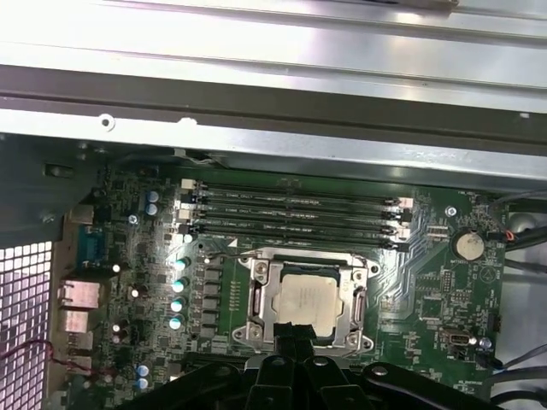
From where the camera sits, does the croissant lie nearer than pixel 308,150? I can't spot any croissant.
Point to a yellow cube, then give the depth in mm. This photo doesn't show any yellow cube.
